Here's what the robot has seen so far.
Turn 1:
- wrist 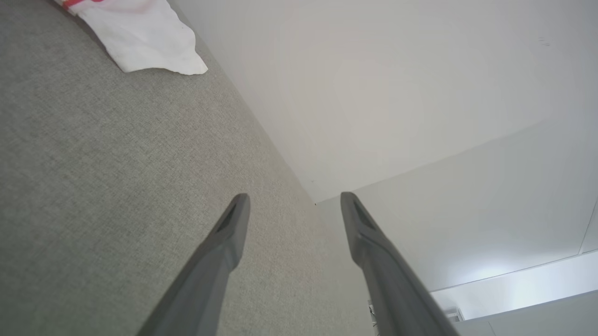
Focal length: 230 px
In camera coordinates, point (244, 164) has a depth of 269 millimeters.
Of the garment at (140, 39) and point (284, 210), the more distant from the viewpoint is point (284, 210).
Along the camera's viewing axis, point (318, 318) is 279 millimeters out.
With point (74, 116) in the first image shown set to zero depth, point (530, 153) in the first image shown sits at 522 millimeters.
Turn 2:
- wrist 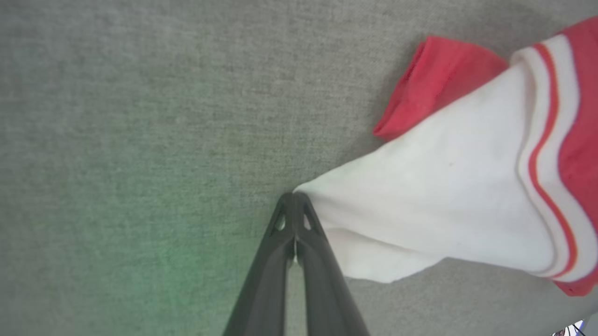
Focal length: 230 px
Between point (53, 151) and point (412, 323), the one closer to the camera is point (53, 151).
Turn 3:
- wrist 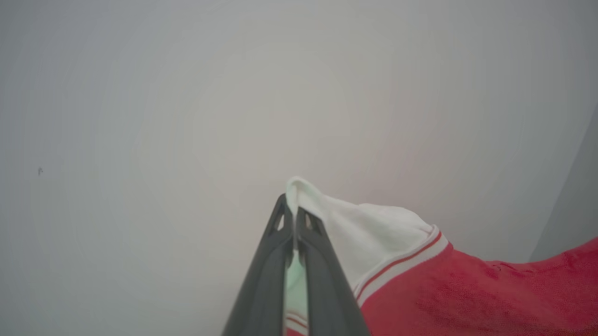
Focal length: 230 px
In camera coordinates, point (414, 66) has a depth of 231 millimeters.
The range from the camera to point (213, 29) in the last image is 213 millimeters.
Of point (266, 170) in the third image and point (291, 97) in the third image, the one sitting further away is point (266, 170) in the third image.
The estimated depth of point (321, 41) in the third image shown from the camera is 223 millimeters.
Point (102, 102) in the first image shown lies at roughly 148 millimeters from the camera.
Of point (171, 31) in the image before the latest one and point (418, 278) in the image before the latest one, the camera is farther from point (418, 278) in the image before the latest one.
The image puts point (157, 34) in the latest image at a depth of 213 millimeters.
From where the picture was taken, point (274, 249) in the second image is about 67 millimeters away.
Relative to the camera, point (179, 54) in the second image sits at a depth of 73 millimeters.
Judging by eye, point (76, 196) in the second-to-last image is 74 millimeters from the camera.
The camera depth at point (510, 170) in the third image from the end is 698 millimeters.
